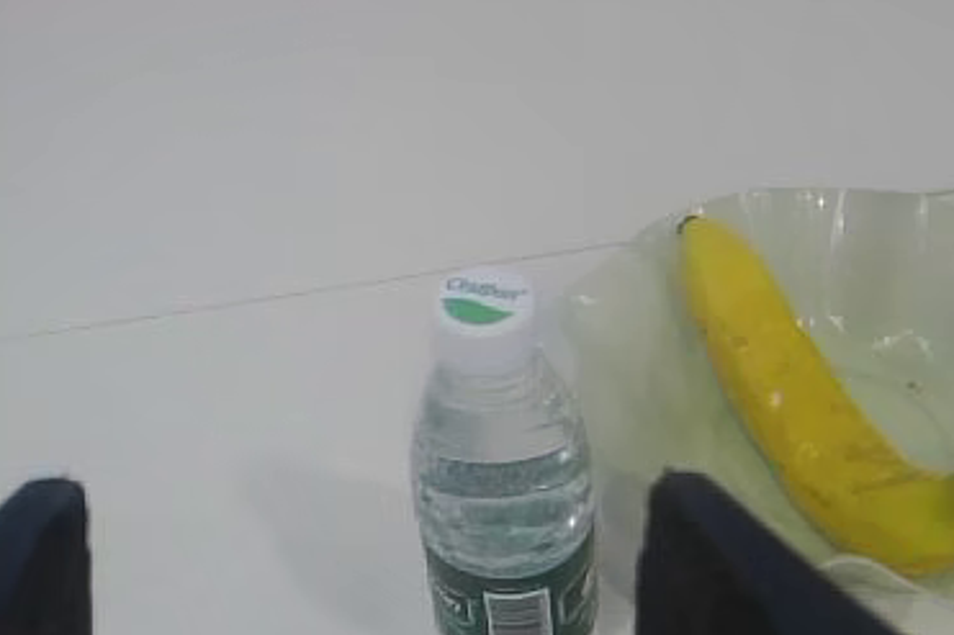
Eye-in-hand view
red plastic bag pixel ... Not in the image.
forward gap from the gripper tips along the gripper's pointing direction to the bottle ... 9 inches.
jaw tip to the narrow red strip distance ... Narrow red strip not found.
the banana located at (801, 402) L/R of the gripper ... Right.
